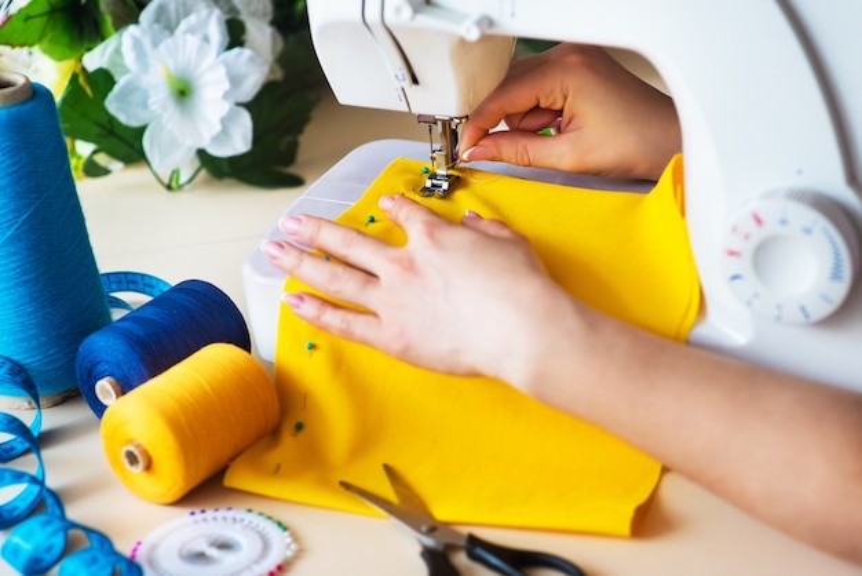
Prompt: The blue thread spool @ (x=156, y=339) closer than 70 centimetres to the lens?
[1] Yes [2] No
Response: 2

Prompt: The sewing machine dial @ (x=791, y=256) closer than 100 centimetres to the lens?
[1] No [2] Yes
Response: 2

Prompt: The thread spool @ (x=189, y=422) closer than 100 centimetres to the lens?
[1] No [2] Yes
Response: 2

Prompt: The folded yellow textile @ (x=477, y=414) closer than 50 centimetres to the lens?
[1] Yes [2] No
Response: 2

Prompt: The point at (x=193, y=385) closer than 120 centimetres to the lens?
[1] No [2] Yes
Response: 2

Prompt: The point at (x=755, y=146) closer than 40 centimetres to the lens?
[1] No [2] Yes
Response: 1

